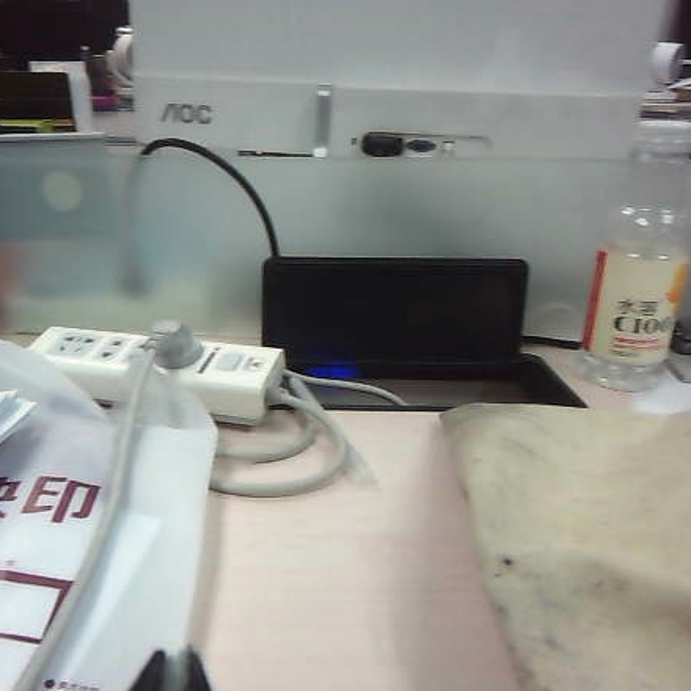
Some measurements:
[request] What advance is still needed to bring the fingertips level with the white power strip at (162, 368), in centimetres?
[reply] Approx. 39.8 centimetres
[request] The gripper must shift which way to line up with the white power strip at (162, 368), left or right?
[reply] Left
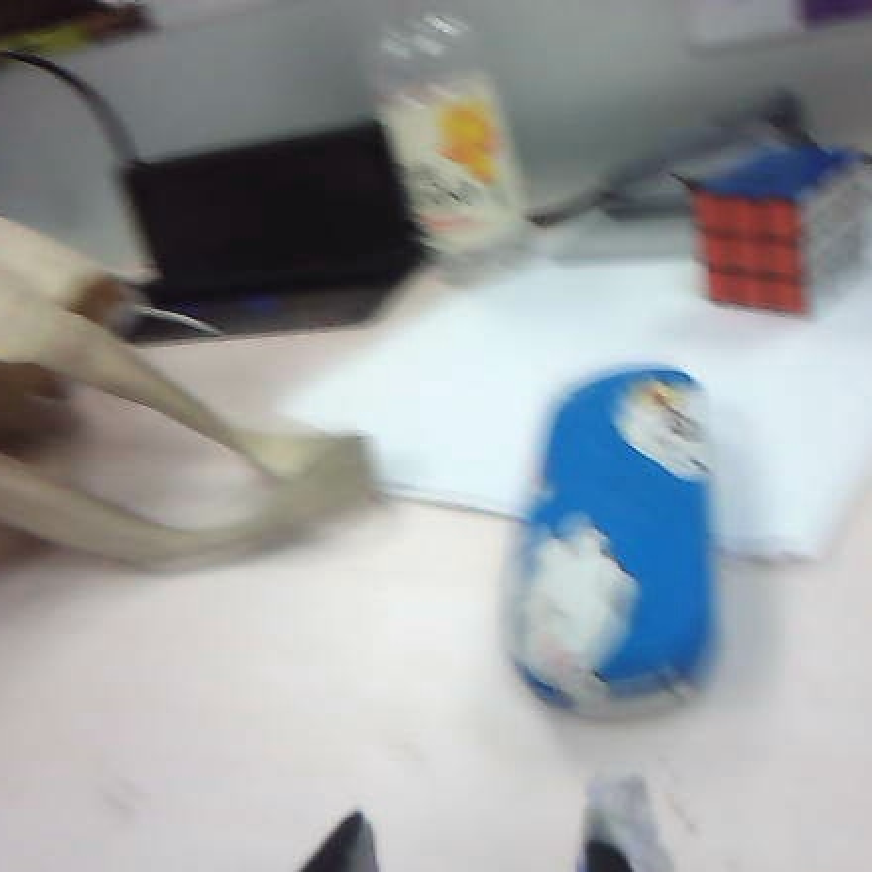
[request] What advance is still needed to bring the fingertips level with the case at (617, 536), in centimetres?
[reply] Approx. 16.0 centimetres
[request] The gripper must shift which way to line up with the case at (617, 536), left or right?
[reply] Right
